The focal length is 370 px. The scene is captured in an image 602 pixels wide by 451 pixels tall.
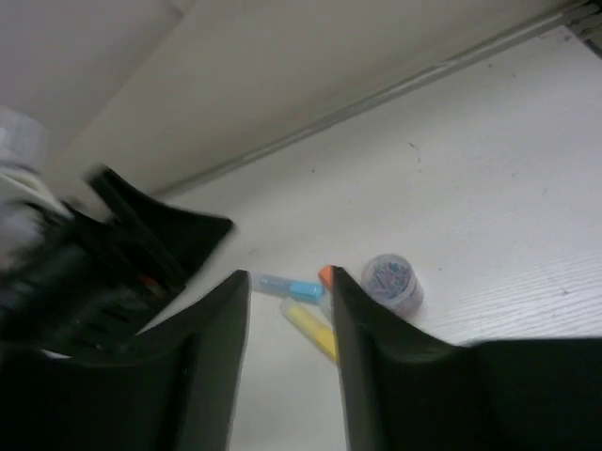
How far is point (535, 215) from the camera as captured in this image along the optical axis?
0.42m

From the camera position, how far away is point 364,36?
0.57m

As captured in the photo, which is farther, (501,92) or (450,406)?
(501,92)

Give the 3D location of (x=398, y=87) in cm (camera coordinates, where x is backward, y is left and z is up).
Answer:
(-63.4, -16.4, 24.1)

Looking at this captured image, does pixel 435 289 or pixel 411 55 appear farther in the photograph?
pixel 411 55

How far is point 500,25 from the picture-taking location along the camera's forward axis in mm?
589

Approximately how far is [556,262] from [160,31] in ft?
1.93

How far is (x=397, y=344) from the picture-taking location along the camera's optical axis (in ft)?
0.24

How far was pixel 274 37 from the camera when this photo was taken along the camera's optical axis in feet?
1.82

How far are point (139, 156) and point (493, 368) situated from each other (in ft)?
2.58

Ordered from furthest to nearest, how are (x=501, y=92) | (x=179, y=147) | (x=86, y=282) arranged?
(x=179, y=147) > (x=501, y=92) > (x=86, y=282)

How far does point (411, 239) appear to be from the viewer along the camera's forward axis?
475mm

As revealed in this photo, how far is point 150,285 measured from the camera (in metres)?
0.27

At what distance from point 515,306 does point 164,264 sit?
34.5cm

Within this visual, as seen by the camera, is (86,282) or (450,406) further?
(86,282)

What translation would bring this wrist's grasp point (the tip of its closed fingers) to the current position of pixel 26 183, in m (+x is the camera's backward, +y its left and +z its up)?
(-0.086, 0.171, 0.048)

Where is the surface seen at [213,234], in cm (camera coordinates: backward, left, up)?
(-30.7, 7.4, -0.5)

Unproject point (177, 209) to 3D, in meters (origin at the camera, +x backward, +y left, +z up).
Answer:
(-0.286, 0.097, 0.015)

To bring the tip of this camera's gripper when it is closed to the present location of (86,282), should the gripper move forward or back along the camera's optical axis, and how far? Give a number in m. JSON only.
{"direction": "forward", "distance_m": 0.098}

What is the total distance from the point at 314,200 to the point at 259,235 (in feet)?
0.34

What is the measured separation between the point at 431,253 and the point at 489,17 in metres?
0.41

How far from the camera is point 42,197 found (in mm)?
239

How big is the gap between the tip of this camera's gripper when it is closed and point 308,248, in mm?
393

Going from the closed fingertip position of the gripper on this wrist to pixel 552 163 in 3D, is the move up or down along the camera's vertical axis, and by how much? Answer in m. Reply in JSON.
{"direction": "up", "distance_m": 0.098}

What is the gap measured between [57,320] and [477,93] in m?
0.58

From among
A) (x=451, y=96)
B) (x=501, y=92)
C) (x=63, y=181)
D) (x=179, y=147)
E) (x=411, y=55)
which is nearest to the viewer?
(x=501, y=92)

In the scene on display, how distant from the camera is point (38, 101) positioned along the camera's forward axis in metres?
0.61
